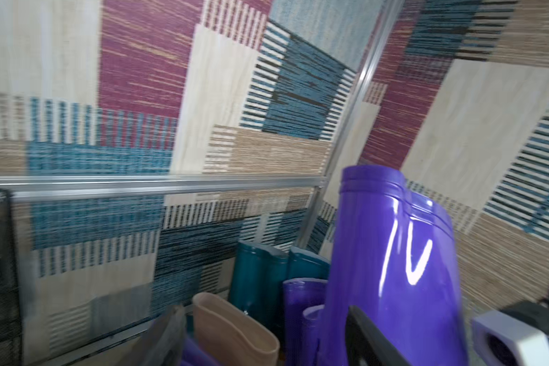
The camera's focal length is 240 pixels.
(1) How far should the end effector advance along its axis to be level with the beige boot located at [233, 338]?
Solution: 14.8 centimeters forward.
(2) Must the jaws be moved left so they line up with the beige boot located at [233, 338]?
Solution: yep
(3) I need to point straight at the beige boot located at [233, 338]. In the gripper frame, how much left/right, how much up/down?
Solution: 4.7 centimeters left and 25.4 centimeters down.
